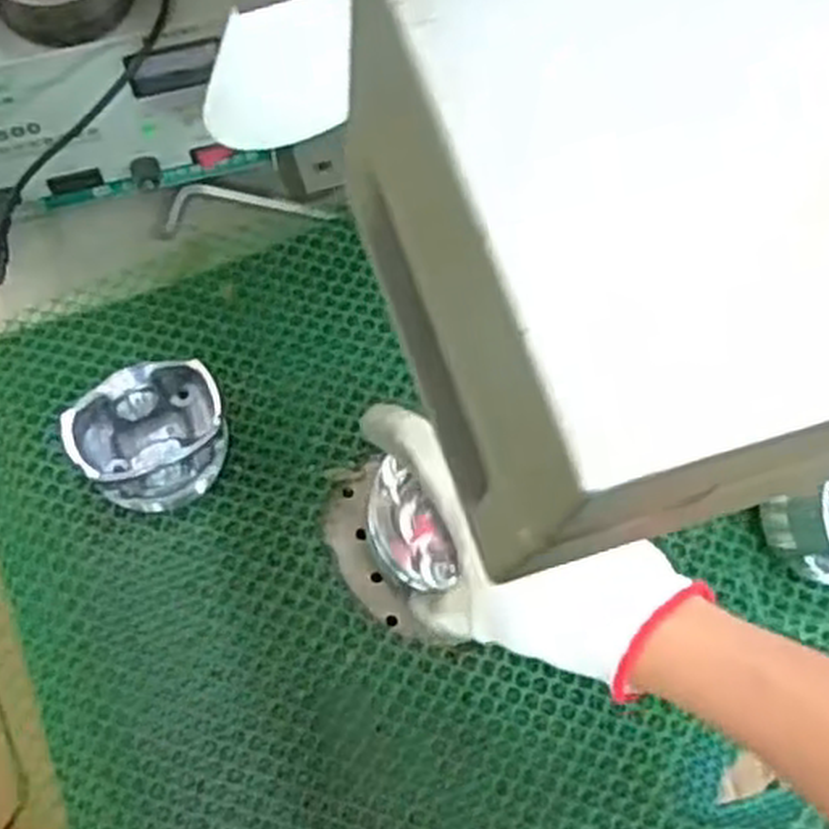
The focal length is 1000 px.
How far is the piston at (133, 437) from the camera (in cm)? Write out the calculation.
Edge pixels: (58, 433), (228, 433)
True span ≈ 9.3 cm
Span in the image = 228 - 58 = 170 px
Distance from the camera = focal length * true span / span in the image = 1000 * 9.3 / 170 = 54.7 cm
